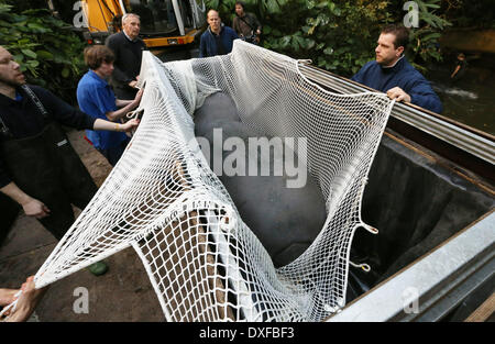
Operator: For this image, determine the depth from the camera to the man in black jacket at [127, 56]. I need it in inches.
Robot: 102.8 inches.
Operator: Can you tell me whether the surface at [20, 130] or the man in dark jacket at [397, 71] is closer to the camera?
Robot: The surface at [20, 130].
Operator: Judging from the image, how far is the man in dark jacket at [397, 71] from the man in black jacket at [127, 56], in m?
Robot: 2.408 meters.
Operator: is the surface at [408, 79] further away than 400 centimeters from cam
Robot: No.
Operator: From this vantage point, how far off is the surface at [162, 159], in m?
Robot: 1.119 meters.
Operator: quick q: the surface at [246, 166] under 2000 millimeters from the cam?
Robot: Yes.
